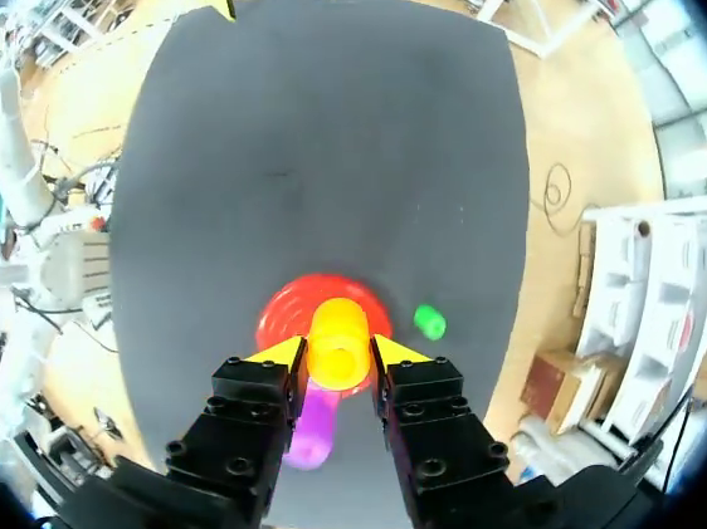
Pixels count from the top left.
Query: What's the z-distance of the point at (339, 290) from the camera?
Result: 31.8 centimetres
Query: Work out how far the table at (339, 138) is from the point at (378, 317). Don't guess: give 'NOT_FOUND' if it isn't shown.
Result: 22.9 centimetres
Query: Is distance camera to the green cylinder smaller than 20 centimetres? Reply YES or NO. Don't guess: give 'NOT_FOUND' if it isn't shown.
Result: NO
